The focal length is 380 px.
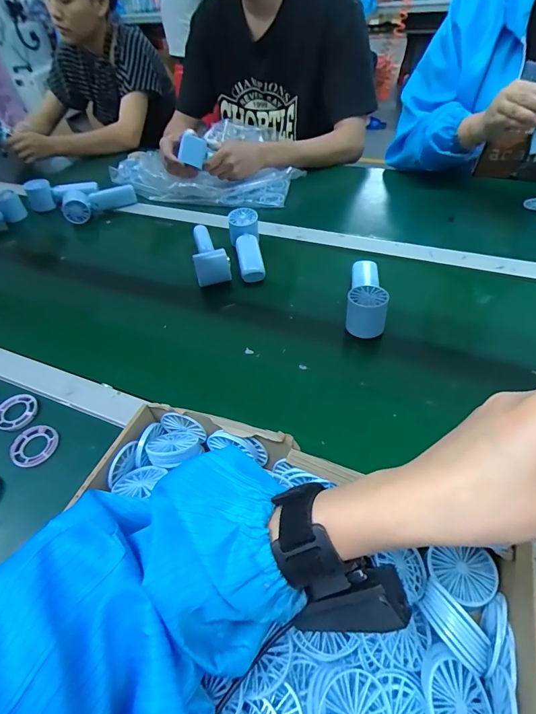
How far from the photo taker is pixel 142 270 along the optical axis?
4.467ft

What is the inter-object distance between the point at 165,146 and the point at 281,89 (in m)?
0.391

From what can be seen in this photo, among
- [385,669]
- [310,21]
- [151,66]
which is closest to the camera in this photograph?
[385,669]

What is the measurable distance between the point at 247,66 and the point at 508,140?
0.675m

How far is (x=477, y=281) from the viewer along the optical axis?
0.780 metres

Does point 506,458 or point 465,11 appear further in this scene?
point 465,11

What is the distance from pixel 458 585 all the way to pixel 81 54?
1.535 meters

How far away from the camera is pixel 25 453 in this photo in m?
0.431

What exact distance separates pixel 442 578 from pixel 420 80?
0.928 meters

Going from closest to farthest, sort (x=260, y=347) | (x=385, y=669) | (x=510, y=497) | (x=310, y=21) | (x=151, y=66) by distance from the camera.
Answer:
(x=510, y=497), (x=385, y=669), (x=260, y=347), (x=310, y=21), (x=151, y=66)

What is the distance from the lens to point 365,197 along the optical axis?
1.018 metres

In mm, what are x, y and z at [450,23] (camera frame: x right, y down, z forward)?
(350, -642, 721)

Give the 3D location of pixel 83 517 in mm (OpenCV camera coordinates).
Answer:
(-120, 104, 249)

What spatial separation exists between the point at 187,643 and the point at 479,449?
7.49 inches

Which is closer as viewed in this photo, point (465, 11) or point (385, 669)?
point (385, 669)

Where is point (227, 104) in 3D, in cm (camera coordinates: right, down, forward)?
(-11.2, -69.1, 102.1)

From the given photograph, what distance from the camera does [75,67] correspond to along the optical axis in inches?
44.16

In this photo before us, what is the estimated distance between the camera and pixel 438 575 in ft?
1.021

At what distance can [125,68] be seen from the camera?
104.9 centimetres

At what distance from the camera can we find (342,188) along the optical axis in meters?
0.985

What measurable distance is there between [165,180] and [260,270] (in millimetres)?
424

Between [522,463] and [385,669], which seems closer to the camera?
[522,463]

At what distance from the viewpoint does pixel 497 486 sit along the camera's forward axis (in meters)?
0.186
